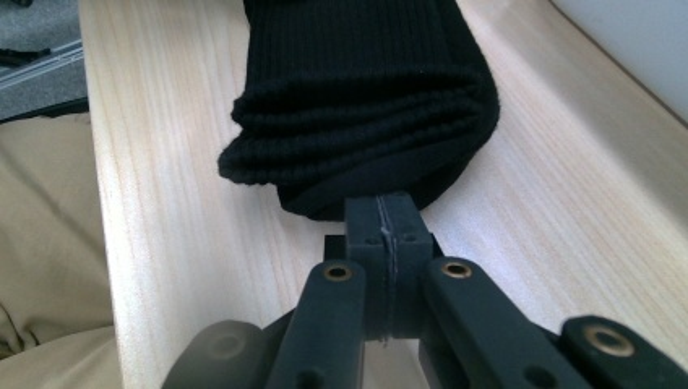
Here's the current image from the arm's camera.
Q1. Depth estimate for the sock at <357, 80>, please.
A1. 9.8 cm

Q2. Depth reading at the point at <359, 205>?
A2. 8.7 cm

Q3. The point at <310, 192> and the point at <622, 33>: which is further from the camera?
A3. the point at <622, 33>

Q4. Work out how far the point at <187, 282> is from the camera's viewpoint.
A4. 11.7 cm

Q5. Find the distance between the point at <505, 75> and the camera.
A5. 14.1 cm

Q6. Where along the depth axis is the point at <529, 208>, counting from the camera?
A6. 11.7 cm

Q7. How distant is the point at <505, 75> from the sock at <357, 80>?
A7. 7.7 cm

